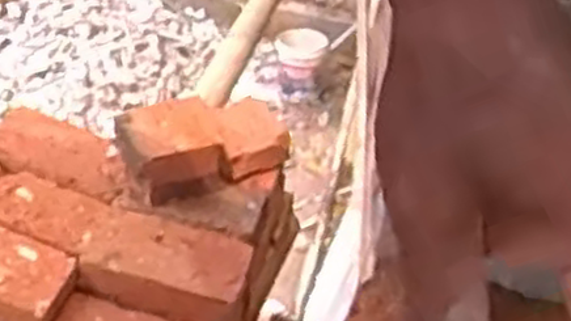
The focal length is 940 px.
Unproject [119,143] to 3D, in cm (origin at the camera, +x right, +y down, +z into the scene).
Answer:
(-17.5, -1.7, 98.3)

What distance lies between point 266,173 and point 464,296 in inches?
29.97

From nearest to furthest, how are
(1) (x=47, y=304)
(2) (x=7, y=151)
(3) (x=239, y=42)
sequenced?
(1) (x=47, y=304) < (2) (x=7, y=151) < (3) (x=239, y=42)

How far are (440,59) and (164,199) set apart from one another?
737 mm

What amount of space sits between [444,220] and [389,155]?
0.03m

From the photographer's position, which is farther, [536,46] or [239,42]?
[239,42]

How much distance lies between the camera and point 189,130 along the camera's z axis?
37.15 inches

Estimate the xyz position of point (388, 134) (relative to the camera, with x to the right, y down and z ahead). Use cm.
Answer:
(2.9, -0.8, 27.6)

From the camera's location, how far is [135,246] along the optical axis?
93.8cm

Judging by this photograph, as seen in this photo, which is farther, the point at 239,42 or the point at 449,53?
the point at 239,42

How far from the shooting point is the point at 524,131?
260 millimetres

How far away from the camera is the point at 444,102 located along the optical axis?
0.26 m

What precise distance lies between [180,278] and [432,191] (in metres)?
0.68

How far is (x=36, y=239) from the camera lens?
3.051 feet

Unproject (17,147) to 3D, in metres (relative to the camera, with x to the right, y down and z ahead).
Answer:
(-0.294, -0.013, 1.008)

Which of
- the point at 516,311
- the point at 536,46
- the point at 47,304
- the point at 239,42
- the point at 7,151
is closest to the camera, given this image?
the point at 536,46

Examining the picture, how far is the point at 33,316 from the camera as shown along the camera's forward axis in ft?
2.89

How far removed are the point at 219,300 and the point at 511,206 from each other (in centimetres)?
67.9

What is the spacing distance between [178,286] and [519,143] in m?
0.68

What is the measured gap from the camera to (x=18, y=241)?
92.8cm

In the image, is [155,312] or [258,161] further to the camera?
[258,161]

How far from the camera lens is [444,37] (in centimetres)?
26.5

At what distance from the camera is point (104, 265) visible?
912mm
